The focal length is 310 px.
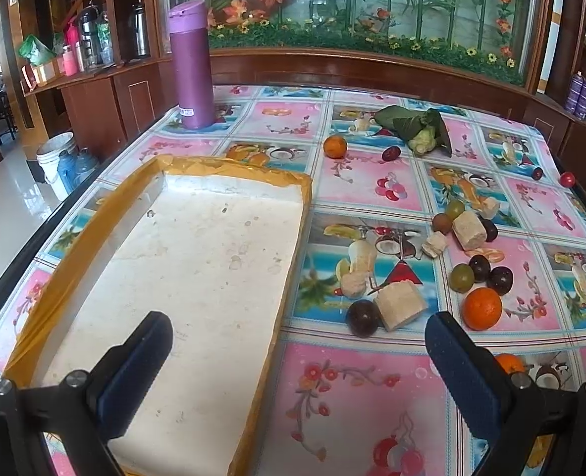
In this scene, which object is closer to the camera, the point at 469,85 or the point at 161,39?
the point at 469,85

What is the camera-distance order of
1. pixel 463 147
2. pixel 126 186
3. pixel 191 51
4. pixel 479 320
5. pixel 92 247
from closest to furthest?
pixel 479 320 → pixel 92 247 → pixel 126 186 → pixel 191 51 → pixel 463 147

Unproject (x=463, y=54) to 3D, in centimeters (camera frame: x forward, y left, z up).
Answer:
(101.4, -75.9, 81.2)

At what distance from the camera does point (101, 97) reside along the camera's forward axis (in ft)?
3.839

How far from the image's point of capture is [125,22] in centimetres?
107.9

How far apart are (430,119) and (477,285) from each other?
27.8cm

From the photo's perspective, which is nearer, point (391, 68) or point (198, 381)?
point (198, 381)

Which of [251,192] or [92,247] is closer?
[92,247]

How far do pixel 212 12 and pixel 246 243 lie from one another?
51.65 inches

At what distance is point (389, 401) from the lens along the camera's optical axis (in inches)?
7.14

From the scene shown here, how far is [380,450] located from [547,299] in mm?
232

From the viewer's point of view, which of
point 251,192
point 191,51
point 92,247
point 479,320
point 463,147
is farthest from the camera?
point 463,147

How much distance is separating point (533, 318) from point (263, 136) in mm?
434

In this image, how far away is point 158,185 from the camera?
329 millimetres

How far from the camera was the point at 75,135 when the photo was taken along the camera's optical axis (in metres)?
1.364

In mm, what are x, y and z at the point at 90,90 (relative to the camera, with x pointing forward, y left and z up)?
(1144, 1023, 725)

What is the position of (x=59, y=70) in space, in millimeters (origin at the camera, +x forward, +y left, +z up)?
(1195, 1395, 971)

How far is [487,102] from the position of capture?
1.068 meters

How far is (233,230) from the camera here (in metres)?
0.299

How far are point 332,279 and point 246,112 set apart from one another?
15.40 inches

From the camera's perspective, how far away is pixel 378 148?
430mm

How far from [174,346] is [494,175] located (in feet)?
1.569

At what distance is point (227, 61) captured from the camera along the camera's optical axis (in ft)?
3.818
